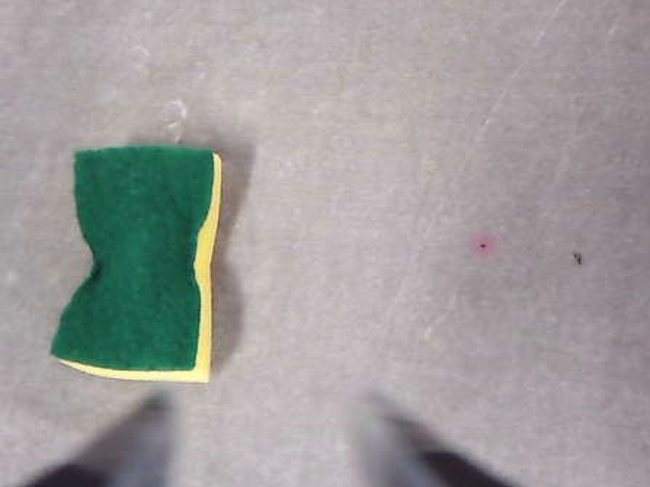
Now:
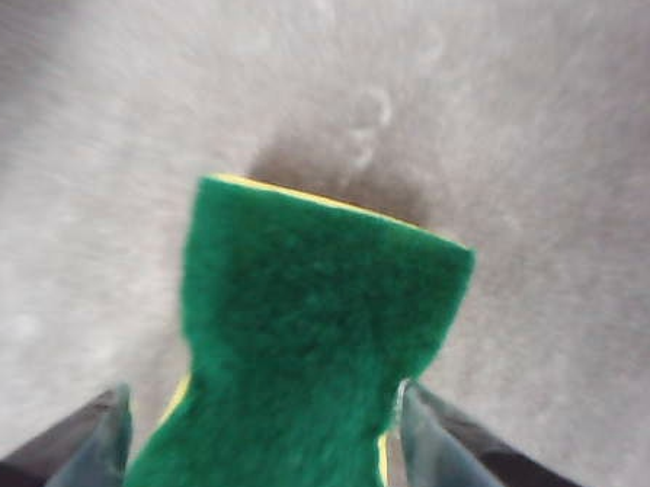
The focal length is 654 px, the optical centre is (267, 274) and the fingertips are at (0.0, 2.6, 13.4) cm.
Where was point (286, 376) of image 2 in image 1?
[132, 234]
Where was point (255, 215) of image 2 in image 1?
[105, 161]
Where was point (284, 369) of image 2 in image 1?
[130, 232]
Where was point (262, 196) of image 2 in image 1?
[107, 152]
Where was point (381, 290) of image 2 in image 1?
[169, 180]
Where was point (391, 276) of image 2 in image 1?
[172, 172]
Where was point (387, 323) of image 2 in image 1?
[176, 197]
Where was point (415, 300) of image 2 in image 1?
[187, 181]
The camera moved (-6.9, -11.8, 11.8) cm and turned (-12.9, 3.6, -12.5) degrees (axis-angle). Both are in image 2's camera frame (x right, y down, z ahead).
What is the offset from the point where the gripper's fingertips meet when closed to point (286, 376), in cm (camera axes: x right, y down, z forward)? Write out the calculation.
In image 1: (132, 234)
Lens distortion: small
Corrected for the turn = (132, 234) rotated by (12.9, -3.6, 12.5) degrees = (111, 45)
Disparity in y = 45 - 376 = -331 px
Pixels from centre = 45 - 274 = -229 px
Depth = (focal length · move down - pixels from centre · move ahead) / disparity = (654 · (-11.8) - (-229) · 11.8) / (-331) = (-7717.2 - (-2702.2)) / (-331) = -5015 / (-331) = 15.2 cm
Right of the camera = (x - centre x) · depth / focal length = (286 - 267) · 15.2 / 654 = 0.4 cm
Down from the camera = (y - centre y) · depth / focal length = (376 - 274) · 15.2 / 654 = 2.4 cm
From the fingertips = (right, down, depth) - fingertips = (0.4, 2.4, 15.2) - (0.0, 2.6, 13.4) = (0.4, -0.2, 1.8) cm
Between the fingers? no
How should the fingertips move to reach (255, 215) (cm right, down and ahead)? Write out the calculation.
In image 1: (105, 161)
Lens distortion: small
Corrected for the turn = (105, 161) rotated by (12.9, -3.6, 12.5) degrees = (95, -43)
Disparity in y = -43 - 215 = -258 px
Pixels from centre = -43 - 274 = -317 px
Depth = (focal length · move down - pixels from centre · move ahead) / disparity = (654 · (-11.8) - (-317) · 11.8) / (-258) = (-7717.2 - (-3740.6)) / (-258) = -3976.6 / (-258) = 15.4 cm
Right of the camera = (x - centre x) · depth / focal length = (255 - 267) · 15.4 / 654 = -0.3 cm
Down from the camera = (y - centre y) · depth / focal length = (215 - 274) · 15.4 / 654 = -1.4 cm
From the fingertips = (right, down, depth) - fingertips = (-0.3, -1.4, 15.4) - (0.0, 2.6, 13.4) = (-0.3, -4.0, 2.0) cm
Between the fingers? no
